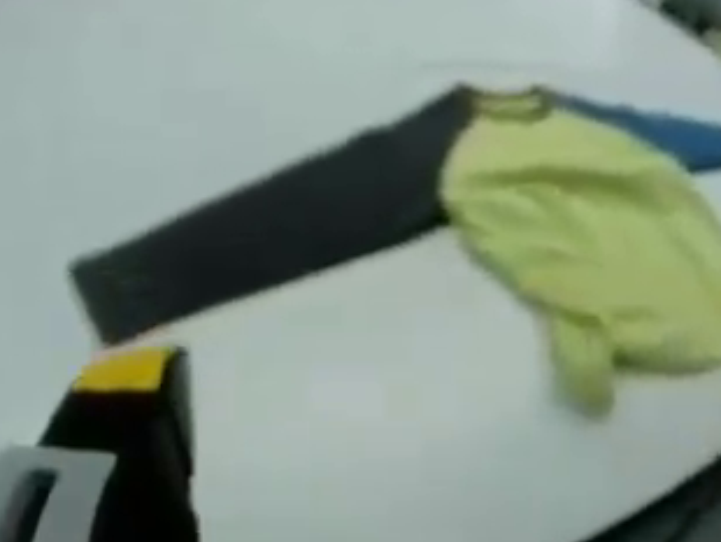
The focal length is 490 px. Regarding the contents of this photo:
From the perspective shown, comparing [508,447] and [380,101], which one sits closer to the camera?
[508,447]

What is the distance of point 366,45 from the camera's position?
644mm

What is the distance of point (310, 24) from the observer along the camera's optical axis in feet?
2.222

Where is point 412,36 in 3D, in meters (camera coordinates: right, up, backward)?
(0.070, 0.348, -0.677)

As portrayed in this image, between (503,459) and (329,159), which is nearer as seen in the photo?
(503,459)

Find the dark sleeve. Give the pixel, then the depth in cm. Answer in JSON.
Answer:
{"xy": [261, 231], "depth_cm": 40.3}

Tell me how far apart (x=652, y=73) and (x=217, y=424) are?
812 mm

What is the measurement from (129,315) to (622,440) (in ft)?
1.162

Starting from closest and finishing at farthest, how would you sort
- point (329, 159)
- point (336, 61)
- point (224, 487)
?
point (224, 487) < point (329, 159) < point (336, 61)

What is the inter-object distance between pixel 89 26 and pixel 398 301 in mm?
660

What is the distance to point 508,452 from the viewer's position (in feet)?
0.968

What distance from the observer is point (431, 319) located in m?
0.362

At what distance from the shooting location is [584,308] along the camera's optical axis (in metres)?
0.356

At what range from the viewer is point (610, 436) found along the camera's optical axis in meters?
0.298

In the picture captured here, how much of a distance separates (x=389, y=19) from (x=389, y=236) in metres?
0.478

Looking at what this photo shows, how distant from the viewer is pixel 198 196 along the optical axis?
0.427 m

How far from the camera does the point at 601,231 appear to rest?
1.368 ft

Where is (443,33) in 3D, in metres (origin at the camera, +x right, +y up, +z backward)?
(0.120, 0.364, -0.694)
